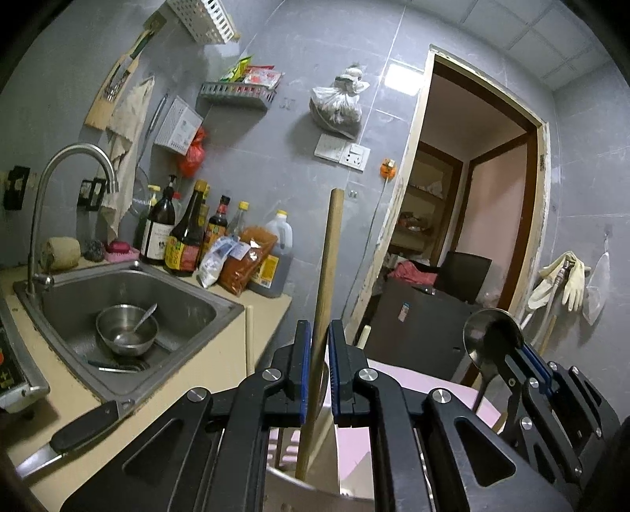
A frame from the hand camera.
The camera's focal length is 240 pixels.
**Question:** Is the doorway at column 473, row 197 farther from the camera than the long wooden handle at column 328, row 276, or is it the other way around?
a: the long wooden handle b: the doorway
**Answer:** b

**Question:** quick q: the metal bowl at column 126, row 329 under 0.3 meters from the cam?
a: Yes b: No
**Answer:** b

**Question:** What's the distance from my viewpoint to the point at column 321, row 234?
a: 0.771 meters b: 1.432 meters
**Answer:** a

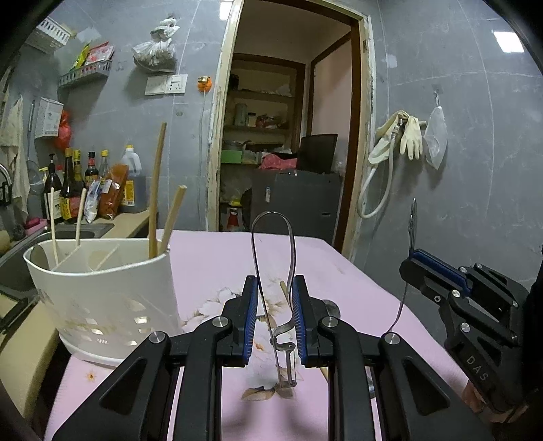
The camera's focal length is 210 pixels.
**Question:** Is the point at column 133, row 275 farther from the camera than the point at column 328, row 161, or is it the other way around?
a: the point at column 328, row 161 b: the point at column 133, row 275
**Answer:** a

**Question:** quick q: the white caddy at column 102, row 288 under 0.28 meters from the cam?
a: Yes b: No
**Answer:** a

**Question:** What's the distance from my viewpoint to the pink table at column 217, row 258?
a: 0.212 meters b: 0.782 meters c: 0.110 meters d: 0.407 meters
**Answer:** d

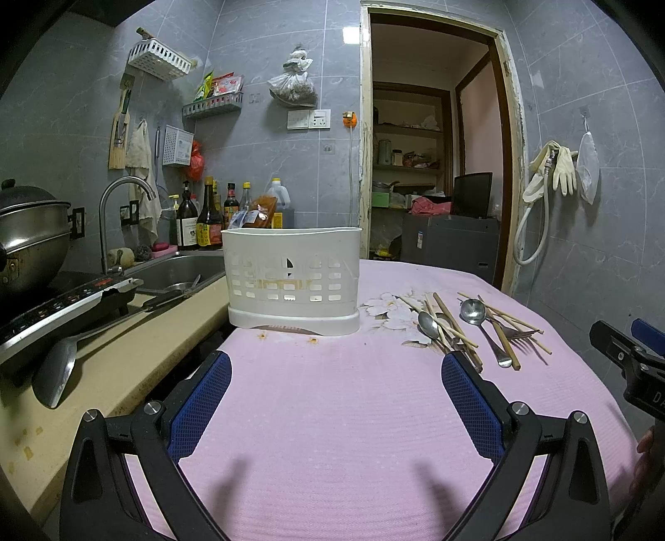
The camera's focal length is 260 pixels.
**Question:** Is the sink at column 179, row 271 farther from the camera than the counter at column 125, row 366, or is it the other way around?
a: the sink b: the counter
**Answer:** a

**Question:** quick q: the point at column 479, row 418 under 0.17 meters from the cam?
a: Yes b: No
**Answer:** a

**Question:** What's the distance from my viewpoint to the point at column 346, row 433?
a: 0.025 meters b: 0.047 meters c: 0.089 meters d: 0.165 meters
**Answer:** d

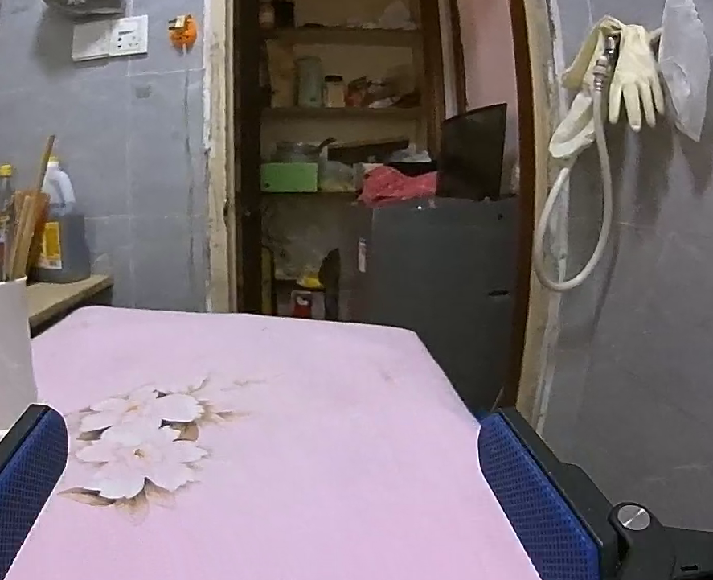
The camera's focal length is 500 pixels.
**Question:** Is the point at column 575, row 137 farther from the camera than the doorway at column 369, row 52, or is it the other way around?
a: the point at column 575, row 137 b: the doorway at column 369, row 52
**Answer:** b

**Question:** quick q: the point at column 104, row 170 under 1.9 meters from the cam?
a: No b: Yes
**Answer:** b

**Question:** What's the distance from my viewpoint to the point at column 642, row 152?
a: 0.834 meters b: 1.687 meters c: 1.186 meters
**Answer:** a

